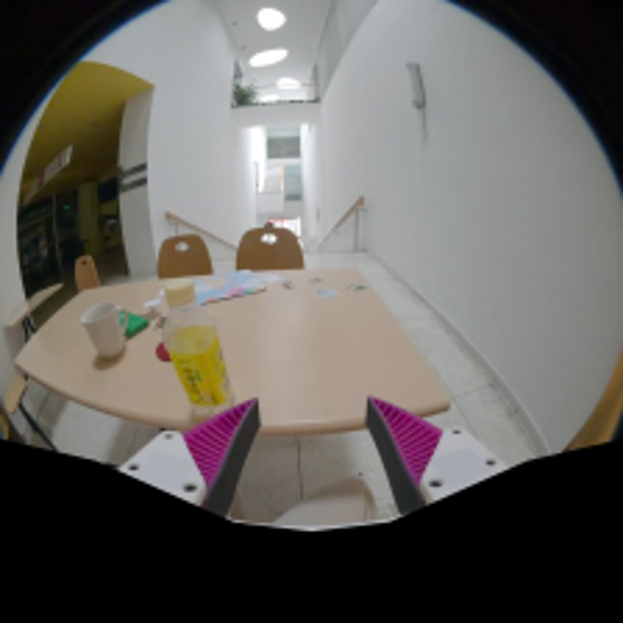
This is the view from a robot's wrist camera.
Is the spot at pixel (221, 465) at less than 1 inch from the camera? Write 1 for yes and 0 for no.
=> 0
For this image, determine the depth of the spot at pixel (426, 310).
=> Around 77.3 inches.
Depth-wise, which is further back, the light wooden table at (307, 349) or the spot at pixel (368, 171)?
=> The spot at pixel (368, 171) is the more distant one.
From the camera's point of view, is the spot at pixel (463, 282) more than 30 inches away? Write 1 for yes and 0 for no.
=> 1
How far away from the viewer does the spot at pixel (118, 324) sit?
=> It's 14.2 inches away.
